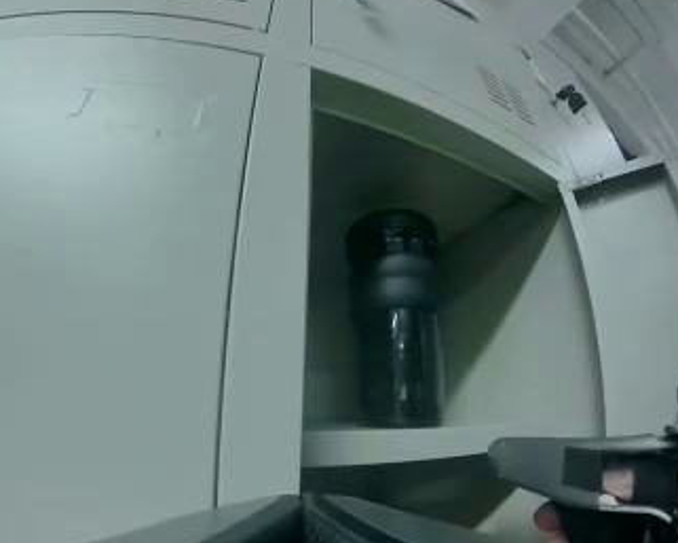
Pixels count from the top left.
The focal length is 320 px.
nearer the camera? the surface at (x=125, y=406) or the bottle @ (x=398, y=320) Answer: the surface at (x=125, y=406)
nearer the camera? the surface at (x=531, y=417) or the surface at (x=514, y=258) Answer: the surface at (x=531, y=417)
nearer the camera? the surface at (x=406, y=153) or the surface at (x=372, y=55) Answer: the surface at (x=372, y=55)
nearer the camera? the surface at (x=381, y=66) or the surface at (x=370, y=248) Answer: the surface at (x=381, y=66)
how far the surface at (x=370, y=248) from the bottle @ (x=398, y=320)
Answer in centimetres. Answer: roughly 7.1 centimetres
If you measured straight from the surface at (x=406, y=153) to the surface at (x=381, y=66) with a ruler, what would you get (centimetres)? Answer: roughly 8.5 centimetres
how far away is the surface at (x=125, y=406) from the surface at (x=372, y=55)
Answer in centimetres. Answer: roughly 27.3 centimetres
